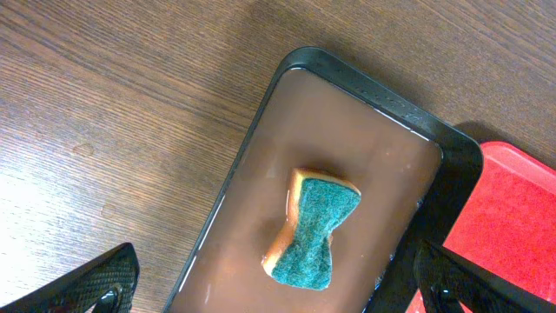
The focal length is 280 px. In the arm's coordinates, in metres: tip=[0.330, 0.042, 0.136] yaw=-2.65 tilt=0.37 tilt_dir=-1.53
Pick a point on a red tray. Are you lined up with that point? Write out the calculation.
Red tray: at (502, 234)
Going straight down, the gripper lands at: (250, 176)
Error right in the image ≈ 0.262 m
Error up in the image ≈ -0.069 m
Image right, in the arm's axes = (cos(yaw), sin(yaw)) = (cos(-2.65), sin(-2.65)) = (-0.882, -0.472)
Image up, in the arm's axes = (-sin(yaw), cos(yaw)) = (0.472, -0.882)
Move = error right · image right + error up · image up = 0.262 · (-0.882, -0.472) + (-0.069) · (0.472, -0.882) = (-0.264, -0.063) m
Goal = tip + move = (0.330, 0.042) + (-0.264, -0.063) = (0.066, -0.021) m
Length of the move = √((-0.264)² + (-0.063)²) = 0.271 m
Lined up (within 0.02 m)? 0.271 ≥ 0.02, so no
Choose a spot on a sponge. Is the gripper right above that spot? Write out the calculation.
Sponge: at (323, 196)
Going straight down, the gripper lands at: (250, 176)
Error right in the image ≈ 0.055 m
Error up in the image ≈ -0.011 m
Image right, in the arm's axes = (cos(yaw), sin(yaw)) = (cos(-2.65), sin(-2.65)) = (-0.882, -0.472)
Image up, in the arm's axes = (-sin(yaw), cos(yaw)) = (0.472, -0.882)
Move = error right · image right + error up · image up = 0.055 · (-0.882, -0.472) + (-0.011) · (0.472, -0.882) = (-0.054, -0.016) m
Goal = tip + move = (0.330, 0.042) + (-0.054, -0.016) = (0.276, 0.026) m
Length of the move = √((-0.054)² + (-0.016)²) = 0.056 m
Lined up (within 0.02 m)? 0.056 ≥ 0.02, so no
